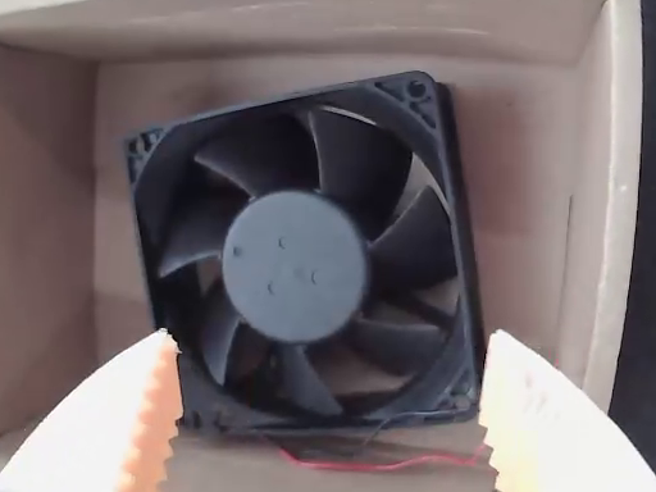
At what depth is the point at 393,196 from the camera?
0.186m

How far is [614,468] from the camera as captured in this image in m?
0.097

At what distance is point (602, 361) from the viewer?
11.3 centimetres

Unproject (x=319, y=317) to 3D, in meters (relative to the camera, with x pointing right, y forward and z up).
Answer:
(-0.002, 0.188, -0.019)

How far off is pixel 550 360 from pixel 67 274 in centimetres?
16.1

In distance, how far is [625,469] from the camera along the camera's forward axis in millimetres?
96

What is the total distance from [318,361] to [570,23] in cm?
11.7

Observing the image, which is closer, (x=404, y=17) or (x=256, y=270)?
(x=404, y=17)

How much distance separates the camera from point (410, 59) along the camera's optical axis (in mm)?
204

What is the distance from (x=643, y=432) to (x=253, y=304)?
0.420 feet

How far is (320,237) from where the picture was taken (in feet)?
0.605

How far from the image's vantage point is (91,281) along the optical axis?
0.243 metres

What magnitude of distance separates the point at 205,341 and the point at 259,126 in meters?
0.065

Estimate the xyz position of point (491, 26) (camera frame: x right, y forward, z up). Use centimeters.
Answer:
(3.8, 15.2, 5.0)

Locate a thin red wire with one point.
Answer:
[338, 467]

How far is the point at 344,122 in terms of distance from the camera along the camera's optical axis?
7.20 inches

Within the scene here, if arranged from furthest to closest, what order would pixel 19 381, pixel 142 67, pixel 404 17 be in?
pixel 142 67 → pixel 19 381 → pixel 404 17

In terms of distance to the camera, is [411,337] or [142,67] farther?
[142,67]

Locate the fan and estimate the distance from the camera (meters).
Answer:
(301, 265), 0.187 meters
